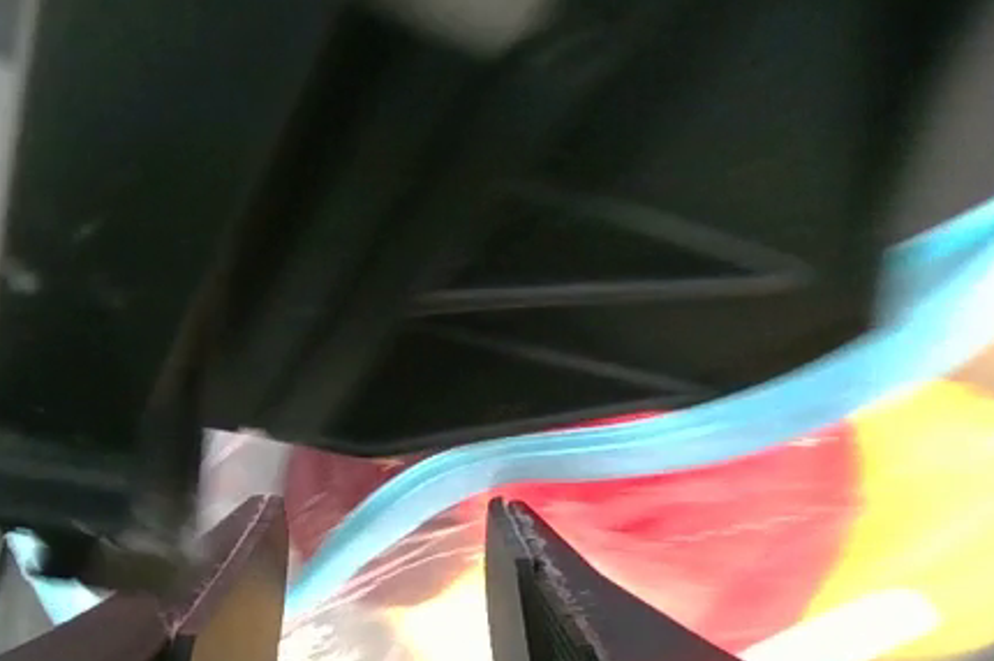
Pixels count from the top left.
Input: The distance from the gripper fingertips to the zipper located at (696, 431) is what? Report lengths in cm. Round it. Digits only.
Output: 6
